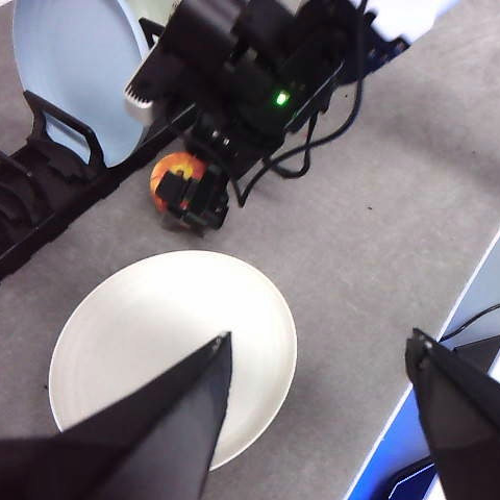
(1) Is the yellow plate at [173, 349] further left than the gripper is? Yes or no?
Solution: Yes.
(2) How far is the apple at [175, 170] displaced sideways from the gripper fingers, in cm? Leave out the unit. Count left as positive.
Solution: 14.0
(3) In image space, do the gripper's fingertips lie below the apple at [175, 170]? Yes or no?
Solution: Yes.
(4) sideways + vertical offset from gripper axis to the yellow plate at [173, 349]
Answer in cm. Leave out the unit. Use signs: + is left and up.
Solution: [13.2, -15.9]
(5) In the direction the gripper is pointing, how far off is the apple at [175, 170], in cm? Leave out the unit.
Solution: 33.7
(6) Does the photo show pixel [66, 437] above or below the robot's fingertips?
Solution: Below.
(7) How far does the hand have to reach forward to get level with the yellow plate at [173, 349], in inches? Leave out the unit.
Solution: 9.9
